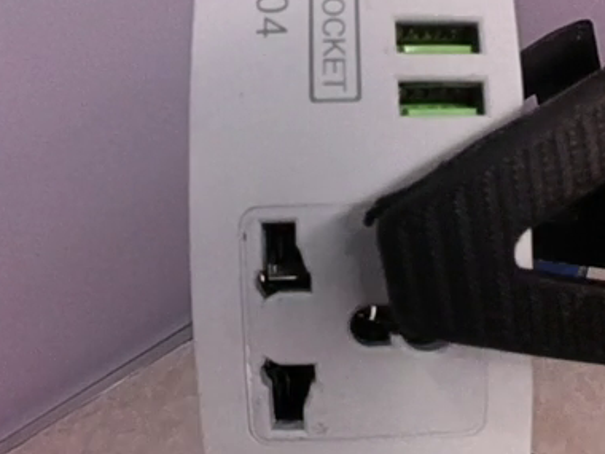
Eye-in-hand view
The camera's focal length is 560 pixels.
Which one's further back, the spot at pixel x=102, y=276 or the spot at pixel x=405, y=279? the spot at pixel x=102, y=276
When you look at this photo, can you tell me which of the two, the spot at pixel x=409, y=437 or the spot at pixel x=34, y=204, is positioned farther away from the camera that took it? the spot at pixel x=34, y=204
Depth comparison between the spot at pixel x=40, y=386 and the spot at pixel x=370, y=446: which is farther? the spot at pixel x=40, y=386
